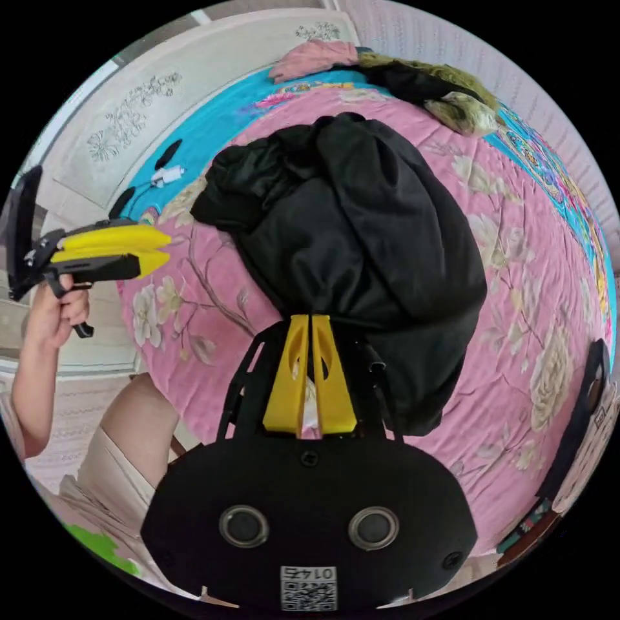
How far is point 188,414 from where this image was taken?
0.24 m

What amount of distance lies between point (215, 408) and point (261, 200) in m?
0.29

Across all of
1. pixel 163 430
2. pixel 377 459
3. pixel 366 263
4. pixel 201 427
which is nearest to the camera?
pixel 377 459

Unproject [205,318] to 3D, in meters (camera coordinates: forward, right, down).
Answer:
(0.230, -0.142, 0.003)

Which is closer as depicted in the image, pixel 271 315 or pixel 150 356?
pixel 271 315

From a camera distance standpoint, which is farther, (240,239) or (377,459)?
(240,239)

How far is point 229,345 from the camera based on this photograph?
0.712ft

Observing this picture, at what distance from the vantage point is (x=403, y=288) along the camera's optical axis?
167mm

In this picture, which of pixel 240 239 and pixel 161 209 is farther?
pixel 161 209

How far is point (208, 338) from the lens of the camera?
8.95 inches

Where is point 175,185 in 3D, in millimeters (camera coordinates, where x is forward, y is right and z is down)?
(321, -342, -339)

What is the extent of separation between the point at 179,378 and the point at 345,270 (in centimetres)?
29.2

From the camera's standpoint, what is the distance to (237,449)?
0.04m

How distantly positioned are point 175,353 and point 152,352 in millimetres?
78

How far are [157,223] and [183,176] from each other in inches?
6.41

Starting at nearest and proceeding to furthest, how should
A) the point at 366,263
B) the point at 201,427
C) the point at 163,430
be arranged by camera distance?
the point at 366,263 → the point at 201,427 → the point at 163,430

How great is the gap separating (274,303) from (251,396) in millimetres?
141

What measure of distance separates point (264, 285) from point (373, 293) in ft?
0.40

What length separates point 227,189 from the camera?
8.48 inches

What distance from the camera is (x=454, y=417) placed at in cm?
15.9

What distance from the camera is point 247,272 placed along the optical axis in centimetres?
21.9

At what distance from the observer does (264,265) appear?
202 millimetres

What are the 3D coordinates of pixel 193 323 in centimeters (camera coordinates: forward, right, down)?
(23.5, -16.7, 1.0)
